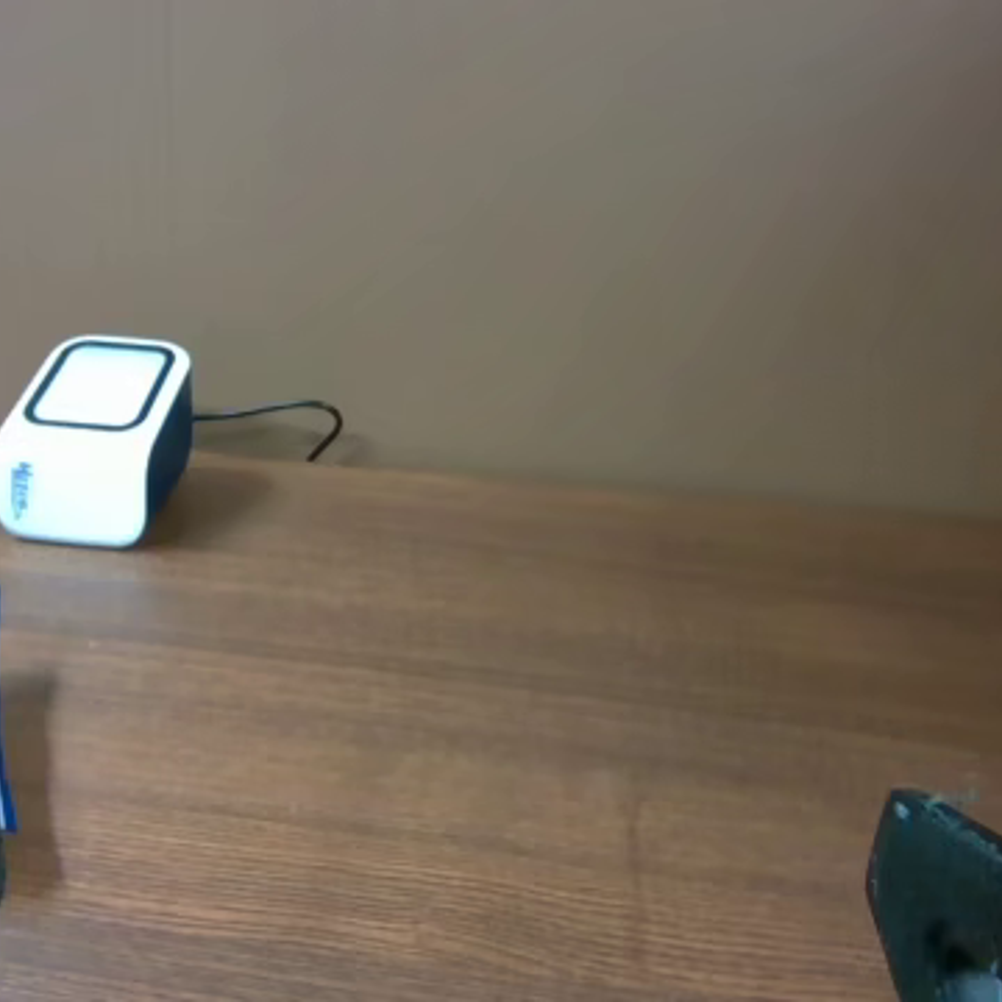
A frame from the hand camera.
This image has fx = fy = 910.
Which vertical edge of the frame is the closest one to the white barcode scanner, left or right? left
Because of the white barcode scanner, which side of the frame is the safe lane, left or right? right
